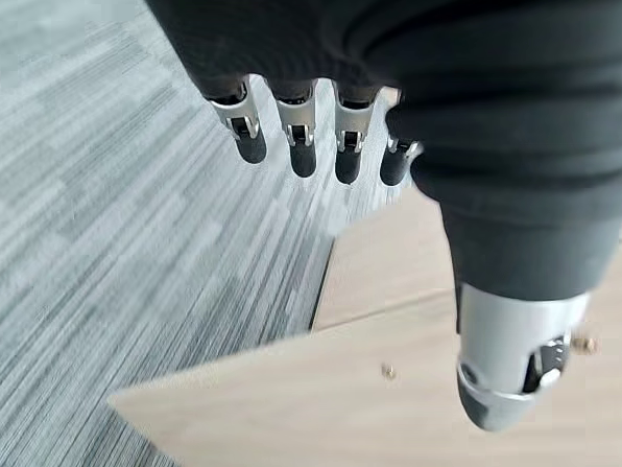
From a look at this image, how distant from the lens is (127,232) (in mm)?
711

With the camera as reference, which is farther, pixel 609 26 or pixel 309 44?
pixel 309 44

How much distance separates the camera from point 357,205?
1.356m

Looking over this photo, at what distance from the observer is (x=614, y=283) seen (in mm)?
108

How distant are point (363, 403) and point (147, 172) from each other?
76.3 centimetres

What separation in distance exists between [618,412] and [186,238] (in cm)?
79.2

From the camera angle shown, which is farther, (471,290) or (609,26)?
(471,290)

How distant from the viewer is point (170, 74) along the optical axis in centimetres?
96.6

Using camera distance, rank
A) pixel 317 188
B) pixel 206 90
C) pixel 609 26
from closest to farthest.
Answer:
pixel 609 26
pixel 206 90
pixel 317 188

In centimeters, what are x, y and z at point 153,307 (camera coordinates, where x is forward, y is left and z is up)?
(68.1, 32.2, -15.4)

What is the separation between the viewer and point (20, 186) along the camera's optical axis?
62.3 centimetres

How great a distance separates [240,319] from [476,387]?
0.775m

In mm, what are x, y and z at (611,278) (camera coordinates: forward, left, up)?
(109, -105, -16)

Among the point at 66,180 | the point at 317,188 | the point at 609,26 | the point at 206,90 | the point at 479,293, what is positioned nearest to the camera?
the point at 609,26

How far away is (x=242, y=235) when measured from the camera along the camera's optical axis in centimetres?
90.6

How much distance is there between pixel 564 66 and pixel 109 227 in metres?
0.785

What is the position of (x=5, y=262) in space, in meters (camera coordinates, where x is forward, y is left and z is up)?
(0.563, 0.505, -0.050)

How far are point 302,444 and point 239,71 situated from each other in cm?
30.5

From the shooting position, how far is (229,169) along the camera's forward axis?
3.176 feet

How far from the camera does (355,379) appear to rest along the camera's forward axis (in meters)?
0.202

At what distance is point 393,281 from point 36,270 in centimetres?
70.2

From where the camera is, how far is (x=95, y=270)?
64.3cm

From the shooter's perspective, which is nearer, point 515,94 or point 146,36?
point 515,94
